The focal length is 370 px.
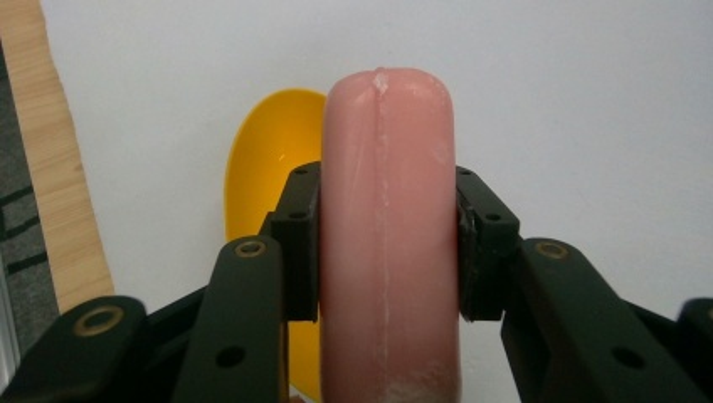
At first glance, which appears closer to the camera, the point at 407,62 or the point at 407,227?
the point at 407,227

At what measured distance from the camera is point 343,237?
0.079 metres

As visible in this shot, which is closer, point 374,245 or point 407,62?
point 374,245

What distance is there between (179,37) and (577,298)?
25.4 cm

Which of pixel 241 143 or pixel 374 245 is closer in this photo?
pixel 374 245

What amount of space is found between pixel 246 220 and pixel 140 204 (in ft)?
0.285

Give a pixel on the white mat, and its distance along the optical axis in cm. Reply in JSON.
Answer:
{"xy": [589, 101], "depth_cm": 21.8}

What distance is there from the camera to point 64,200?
205 mm

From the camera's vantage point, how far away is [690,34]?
232 mm

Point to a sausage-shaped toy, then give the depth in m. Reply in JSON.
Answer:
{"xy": [389, 244], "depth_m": 0.077}

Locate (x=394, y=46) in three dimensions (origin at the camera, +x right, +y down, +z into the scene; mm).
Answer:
(24, -98, 228)

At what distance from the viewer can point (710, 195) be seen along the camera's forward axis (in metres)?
0.203

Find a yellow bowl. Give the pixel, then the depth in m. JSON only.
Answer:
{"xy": [268, 158], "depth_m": 0.164}

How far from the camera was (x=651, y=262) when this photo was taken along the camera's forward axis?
0.192 metres

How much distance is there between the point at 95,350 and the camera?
0.172 ft

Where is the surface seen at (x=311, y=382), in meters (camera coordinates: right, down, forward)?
(-0.016, 0.065, 0.131)

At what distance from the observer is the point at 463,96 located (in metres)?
0.218

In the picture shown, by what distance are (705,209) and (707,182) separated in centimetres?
1.7

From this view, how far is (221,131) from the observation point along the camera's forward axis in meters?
0.211

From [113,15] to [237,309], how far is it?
0.260 m
